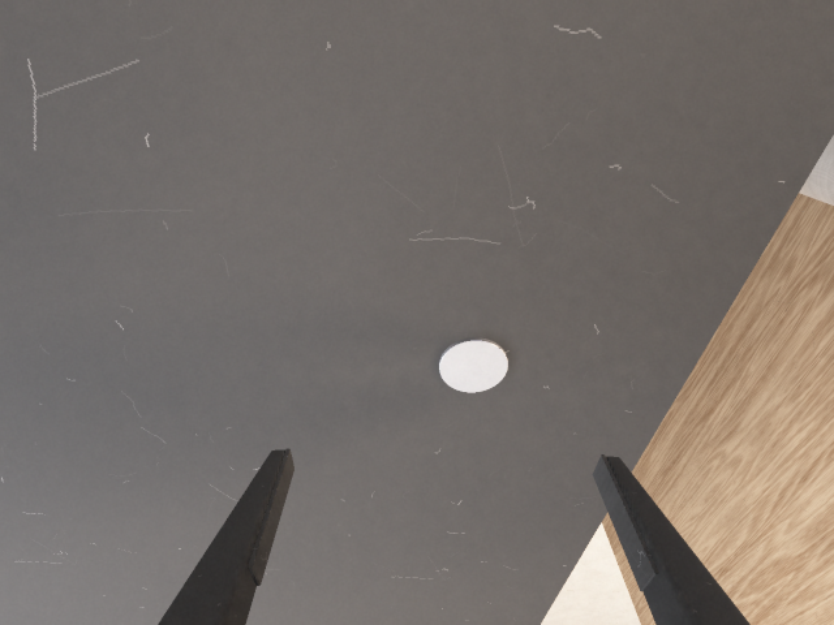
The remaining forward travel before the fingers are even with point 431,620 is forty-three millimetres.
The depth of the coin is one hundred forty-two millimetres.
From the lens, point 473,556 is about two hundred twenty-two millimetres away.
In the photo, the coin is found to the right of the gripper.
